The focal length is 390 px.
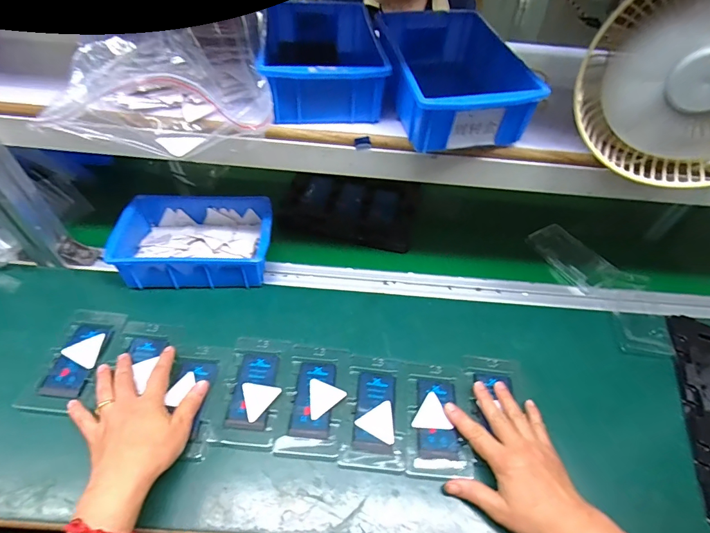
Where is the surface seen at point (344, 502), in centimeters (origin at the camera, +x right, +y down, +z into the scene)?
(-1.0, 24.0, 40.6)

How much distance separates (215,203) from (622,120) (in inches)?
20.98

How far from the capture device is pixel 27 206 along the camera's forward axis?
0.500 m

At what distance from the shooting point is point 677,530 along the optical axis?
40.9 centimetres

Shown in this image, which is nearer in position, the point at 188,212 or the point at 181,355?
the point at 181,355

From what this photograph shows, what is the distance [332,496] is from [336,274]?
0.290 m

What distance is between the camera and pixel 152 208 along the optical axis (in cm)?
59.5

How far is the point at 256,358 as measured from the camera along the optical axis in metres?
0.489

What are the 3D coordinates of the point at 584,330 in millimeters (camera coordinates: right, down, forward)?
(319, 89, 540)

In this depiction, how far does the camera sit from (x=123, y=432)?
389 millimetres

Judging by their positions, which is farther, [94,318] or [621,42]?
[94,318]

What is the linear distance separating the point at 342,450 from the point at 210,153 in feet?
1.134

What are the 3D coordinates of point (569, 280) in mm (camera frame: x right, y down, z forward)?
(333, 22, 601)

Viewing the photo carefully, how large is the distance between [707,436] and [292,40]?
703 mm

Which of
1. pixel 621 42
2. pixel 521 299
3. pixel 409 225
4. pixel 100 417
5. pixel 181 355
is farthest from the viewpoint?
pixel 409 225

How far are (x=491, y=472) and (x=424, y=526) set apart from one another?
88 mm

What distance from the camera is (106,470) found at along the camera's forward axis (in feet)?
1.216

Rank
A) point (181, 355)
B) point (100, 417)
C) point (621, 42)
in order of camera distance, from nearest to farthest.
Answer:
point (621, 42)
point (100, 417)
point (181, 355)

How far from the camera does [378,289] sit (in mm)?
586

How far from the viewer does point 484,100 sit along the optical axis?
1.194ft

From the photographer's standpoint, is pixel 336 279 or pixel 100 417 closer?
pixel 100 417

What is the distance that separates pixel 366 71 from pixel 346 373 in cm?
34.1

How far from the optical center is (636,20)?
1.131 feet
